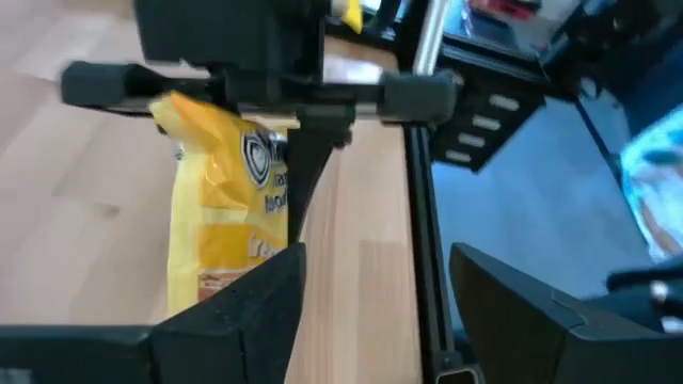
Q: Tell me the distance from the viewpoint to the spot at pixel (66, 95). Roughly is fine.
A: 16 centimeters.
Q: What distance is the spot at pixel (493, 163) from the camera at? Roughly is fine.
A: 170 centimeters.
Q: Give me the depth of the spot at pixel (89, 46). Roughly is fine.
A: 34 centimeters.
Q: In this image, is the packet at pixel (219, 214) over 21 centimeters away from the camera? Yes or no?
A: No.
Q: Tell which is farther away: the spot at pixel (1, 246) or the spot at pixel (399, 51).
A: The spot at pixel (399, 51).
Q: Work out how far the spot at pixel (267, 60) is from the camera's viewpoint. Roughly is fine.
A: 12 centimeters.
Q: Distance from the packet at pixel (219, 214) to the spot at pixel (1, 246)? Roughly is fine.
A: 21 centimeters.
